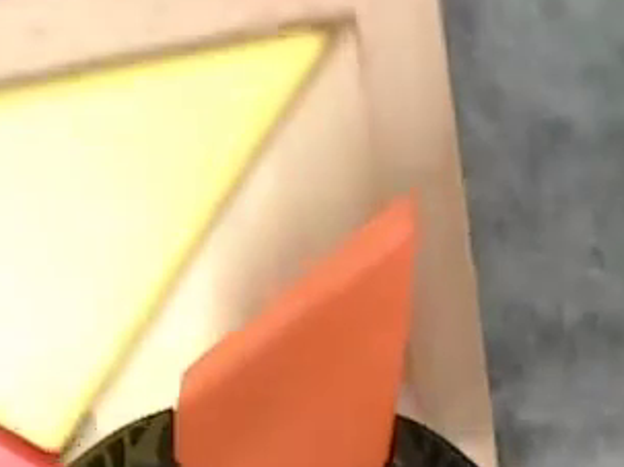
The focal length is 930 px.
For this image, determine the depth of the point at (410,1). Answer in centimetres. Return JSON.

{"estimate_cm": 11.1}

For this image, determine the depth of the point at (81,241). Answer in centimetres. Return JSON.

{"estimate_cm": 12.9}

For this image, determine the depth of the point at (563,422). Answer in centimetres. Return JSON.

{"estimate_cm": 13.8}

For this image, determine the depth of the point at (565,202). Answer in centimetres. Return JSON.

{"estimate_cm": 12.7}

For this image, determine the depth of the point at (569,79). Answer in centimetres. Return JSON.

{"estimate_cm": 12.2}

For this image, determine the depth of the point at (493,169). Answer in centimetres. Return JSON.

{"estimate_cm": 12.7}

